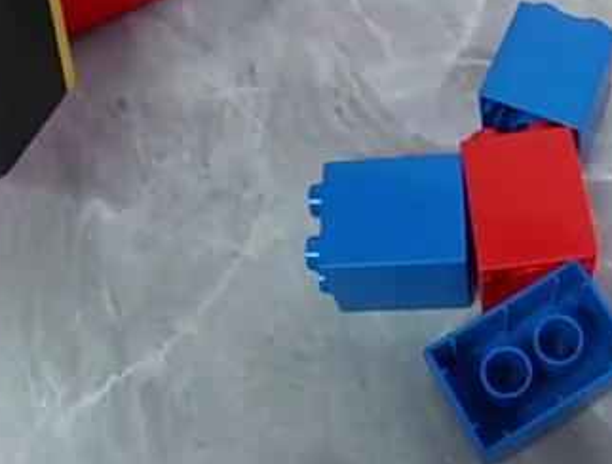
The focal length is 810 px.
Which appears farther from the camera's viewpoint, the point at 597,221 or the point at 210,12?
the point at 210,12

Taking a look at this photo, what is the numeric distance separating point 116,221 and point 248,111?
0.058 m

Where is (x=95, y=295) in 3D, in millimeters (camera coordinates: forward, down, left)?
(256, 20, 68)

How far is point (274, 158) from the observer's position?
0.263 metres

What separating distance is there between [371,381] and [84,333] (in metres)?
0.094

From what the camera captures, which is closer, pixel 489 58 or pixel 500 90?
pixel 500 90

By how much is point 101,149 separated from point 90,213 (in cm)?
2.6

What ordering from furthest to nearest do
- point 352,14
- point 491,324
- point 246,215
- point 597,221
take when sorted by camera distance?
point 352,14 → point 246,215 → point 597,221 → point 491,324

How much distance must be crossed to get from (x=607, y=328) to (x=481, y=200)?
4.6 centimetres

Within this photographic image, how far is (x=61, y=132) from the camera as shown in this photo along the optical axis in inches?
11.46

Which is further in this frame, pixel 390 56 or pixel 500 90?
pixel 390 56

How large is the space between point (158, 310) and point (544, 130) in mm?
128

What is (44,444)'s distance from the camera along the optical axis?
9.31 inches

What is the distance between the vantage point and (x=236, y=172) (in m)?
0.264

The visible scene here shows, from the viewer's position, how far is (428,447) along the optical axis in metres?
0.211

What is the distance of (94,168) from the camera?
0.916 ft

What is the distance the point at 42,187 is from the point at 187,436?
0.366 feet

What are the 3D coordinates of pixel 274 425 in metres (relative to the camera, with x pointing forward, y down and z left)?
(0.223, 0.054, 0.008)

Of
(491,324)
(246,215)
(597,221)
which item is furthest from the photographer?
(246,215)

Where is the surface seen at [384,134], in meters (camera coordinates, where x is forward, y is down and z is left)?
(0.257, -0.031, -0.026)

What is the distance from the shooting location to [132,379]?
0.240 m

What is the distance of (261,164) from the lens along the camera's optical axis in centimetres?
26.3

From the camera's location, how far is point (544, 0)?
266 millimetres
